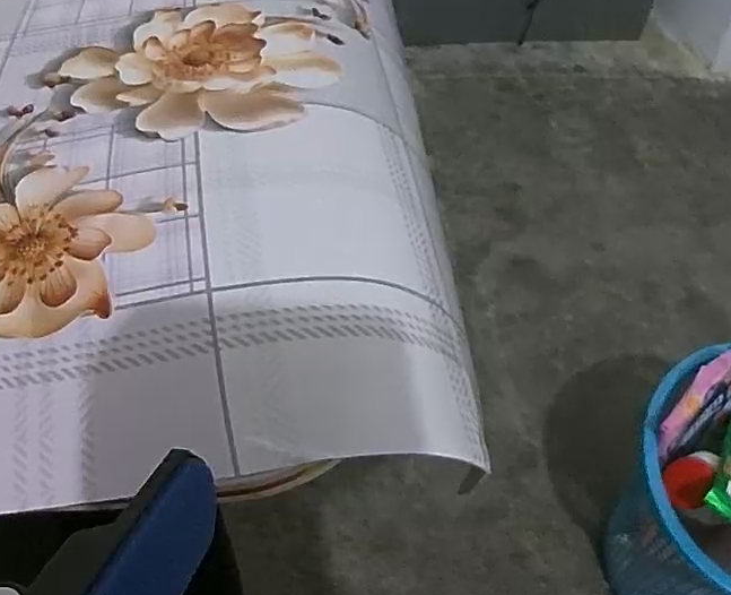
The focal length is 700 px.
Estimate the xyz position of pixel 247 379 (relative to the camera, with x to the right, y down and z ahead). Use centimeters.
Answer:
(-3.3, 2.3, 19.4)

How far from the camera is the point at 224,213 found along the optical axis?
0.24 m

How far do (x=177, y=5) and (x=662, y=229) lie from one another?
32.27 inches

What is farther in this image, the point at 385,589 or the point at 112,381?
the point at 385,589

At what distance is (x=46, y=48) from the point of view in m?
0.31

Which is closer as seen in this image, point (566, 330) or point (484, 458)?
point (484, 458)

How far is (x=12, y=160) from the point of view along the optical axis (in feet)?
0.83

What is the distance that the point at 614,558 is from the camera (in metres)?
0.59

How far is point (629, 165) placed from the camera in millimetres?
1037

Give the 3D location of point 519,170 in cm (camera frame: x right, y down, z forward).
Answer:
(22.7, -19.0, 100.7)

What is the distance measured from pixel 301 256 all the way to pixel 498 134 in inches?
35.47

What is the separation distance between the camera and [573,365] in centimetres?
79.1

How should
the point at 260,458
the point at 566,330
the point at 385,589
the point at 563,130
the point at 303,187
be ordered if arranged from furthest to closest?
the point at 563,130 → the point at 566,330 → the point at 385,589 → the point at 303,187 → the point at 260,458

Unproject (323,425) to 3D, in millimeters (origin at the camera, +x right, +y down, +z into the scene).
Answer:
(-12, 35, 187)

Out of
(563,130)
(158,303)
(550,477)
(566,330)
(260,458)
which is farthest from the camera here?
(563,130)

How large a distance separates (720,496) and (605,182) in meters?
0.65

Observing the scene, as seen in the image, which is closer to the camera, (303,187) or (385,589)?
(303,187)

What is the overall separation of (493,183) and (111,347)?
2.780 feet

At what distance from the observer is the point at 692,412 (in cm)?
53.4

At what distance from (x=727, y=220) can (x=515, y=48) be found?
52.9 centimetres

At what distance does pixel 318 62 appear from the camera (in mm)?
305

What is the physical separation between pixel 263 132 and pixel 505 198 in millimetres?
745

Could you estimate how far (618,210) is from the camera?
3.179 ft
